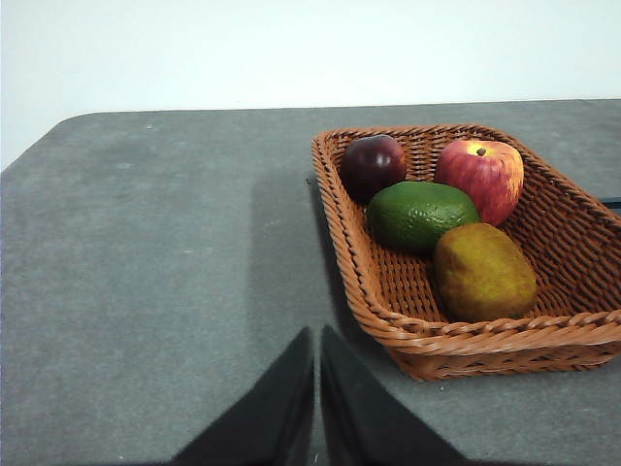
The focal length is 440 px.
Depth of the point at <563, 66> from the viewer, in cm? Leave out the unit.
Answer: 74.0
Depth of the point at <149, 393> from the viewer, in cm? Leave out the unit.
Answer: 24.8
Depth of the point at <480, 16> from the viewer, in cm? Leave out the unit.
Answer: 67.7
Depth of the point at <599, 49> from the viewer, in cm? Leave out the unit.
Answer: 73.3
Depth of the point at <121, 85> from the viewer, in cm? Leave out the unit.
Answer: 65.6
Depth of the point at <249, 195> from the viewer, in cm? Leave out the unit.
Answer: 45.1
